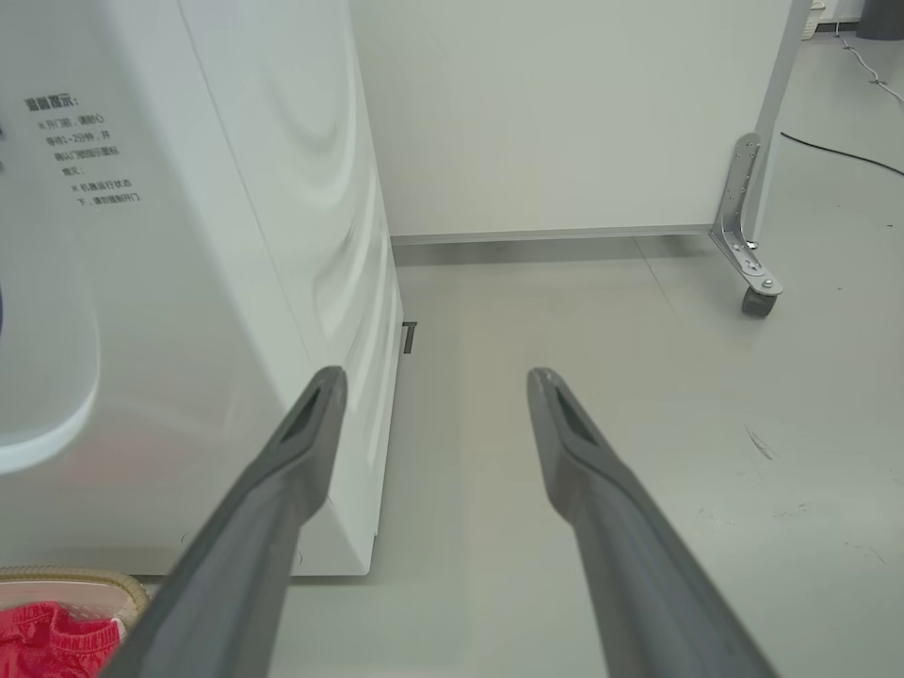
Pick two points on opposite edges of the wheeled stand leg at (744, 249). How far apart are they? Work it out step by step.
Physical span ≈ 24.2 cm
Opposite edges: (731, 162), (755, 316)
Span in the image = √((755 − 731)² + (316 − 162)²) = 156 px
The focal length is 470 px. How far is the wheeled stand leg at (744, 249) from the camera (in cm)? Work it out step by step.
Distance from the camera = focal length × physical span ÷ span in the image = 470 × 24.2 ÷ 156 = 72.9 cm
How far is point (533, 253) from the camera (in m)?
0.908
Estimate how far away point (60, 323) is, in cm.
25.8
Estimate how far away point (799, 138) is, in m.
1.198
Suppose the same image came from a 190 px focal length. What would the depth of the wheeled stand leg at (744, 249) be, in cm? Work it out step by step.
Distance from the camera = focal length × physical span ÷ span in the image = 190 × 24.2 ÷ 156 = 29.5 cm
